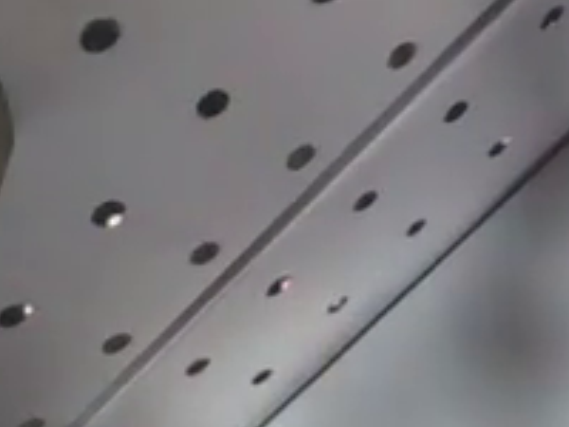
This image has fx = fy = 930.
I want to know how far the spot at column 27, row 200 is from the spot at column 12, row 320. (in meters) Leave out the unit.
0.028
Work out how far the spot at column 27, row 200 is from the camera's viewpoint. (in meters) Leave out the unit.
0.140
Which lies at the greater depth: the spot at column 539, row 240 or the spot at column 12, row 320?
spot at column 539, row 240
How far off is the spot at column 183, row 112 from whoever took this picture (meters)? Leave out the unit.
0.143
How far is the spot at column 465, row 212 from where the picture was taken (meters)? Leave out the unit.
0.205
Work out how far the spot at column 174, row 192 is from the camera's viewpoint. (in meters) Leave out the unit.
0.155
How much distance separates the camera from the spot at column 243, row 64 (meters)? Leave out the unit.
0.142
